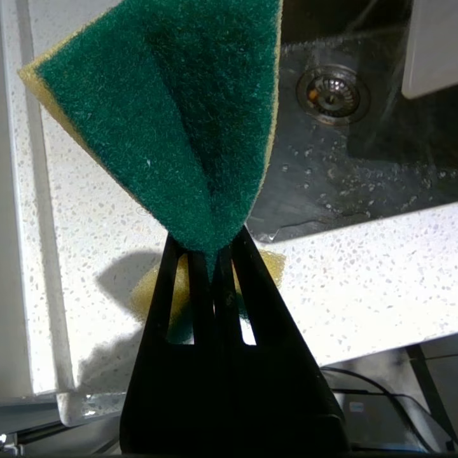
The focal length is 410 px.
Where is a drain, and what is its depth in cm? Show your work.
Pixel: (332, 91)
Opposite edges: (297, 95), (369, 95)
Apparent size = 369 - 297 = 72 px
Actual size ≈ 11.5 cm
Distance = focal length × actual size / apparent size = 410 × 11.5 / 72 = 65.5 cm
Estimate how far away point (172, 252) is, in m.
0.111
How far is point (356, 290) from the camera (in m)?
0.325
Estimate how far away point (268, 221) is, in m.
0.599
